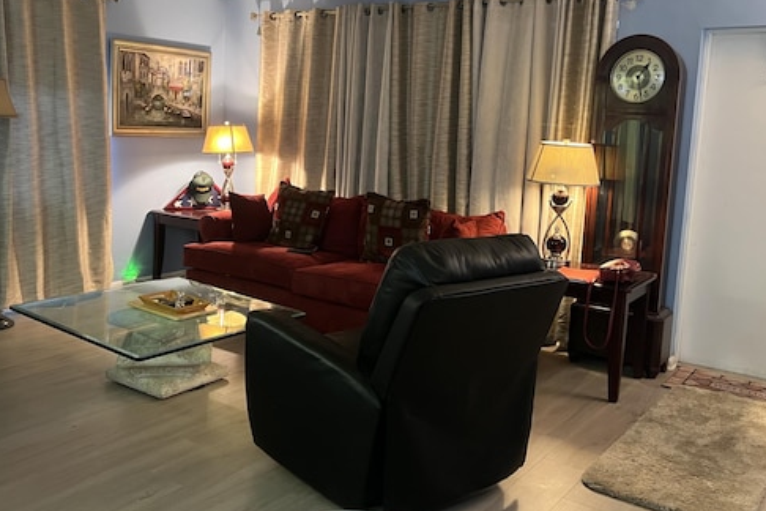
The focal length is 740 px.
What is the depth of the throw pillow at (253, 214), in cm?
520.3
